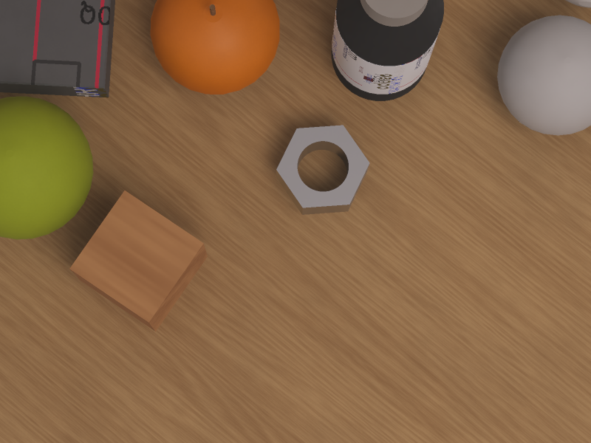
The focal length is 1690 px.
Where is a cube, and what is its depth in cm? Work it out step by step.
Position in the image: (139, 261)
Edges: (111, 301), (168, 219)
Span in the image = √((168 − 111)² + (301 − 219)²) = 100 px
True span ≈ 4.5 cm
Distance = focal length × true span ÷ span in the image = 1690 × 4.5 ÷ 100 = 76.0 cm
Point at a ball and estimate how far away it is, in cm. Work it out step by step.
Position in the image: (40, 167)
Edges: (46, 101), (46, 234)
Span in the image = 234 − 101 = 133 px
True span ≈ 6.1 cm
Distance = focal length × true span ÷ span in the image = 1690 × 6.1 ÷ 133 = 77.5 cm
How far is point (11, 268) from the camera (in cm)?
81.3
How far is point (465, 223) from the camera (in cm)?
81.9
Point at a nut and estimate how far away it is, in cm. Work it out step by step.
Position in the image: (334, 144)
Edges: (276, 173), (368, 166)
Span in the image = √((368 − 276)² + (173 − 166)²) = 92 px
True span ≈ 4.4 cm
Distance = focal length × true span ÷ span in the image = 1690 × 4.4 ÷ 92 = 80.8 cm
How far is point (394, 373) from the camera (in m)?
0.807
